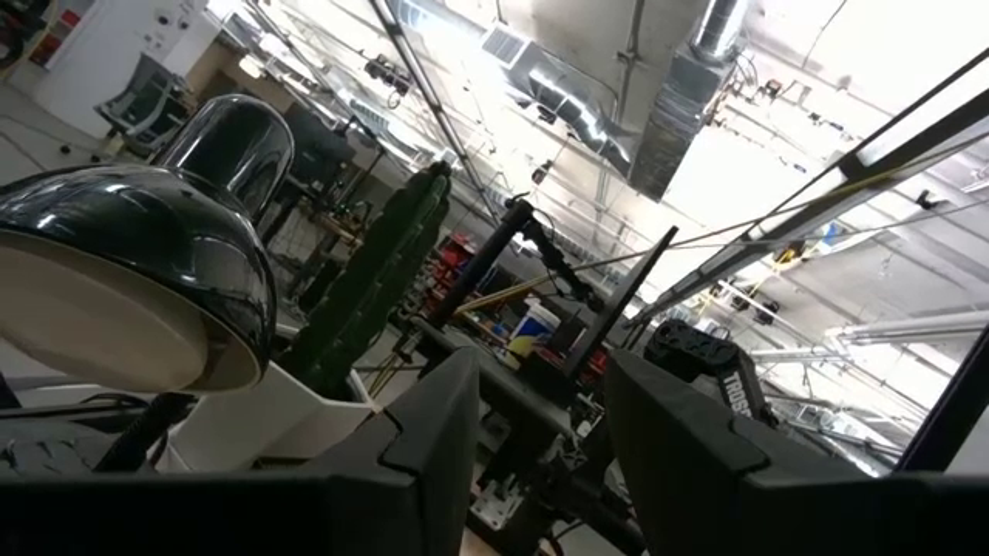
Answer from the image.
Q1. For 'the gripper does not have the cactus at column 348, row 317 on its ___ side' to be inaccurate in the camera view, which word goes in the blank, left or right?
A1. Left

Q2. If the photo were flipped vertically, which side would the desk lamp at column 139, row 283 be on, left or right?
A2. Left

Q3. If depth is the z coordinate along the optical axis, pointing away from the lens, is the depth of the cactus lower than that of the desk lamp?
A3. No

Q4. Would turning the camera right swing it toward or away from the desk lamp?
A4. Away from

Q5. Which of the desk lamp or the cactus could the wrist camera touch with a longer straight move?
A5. The cactus

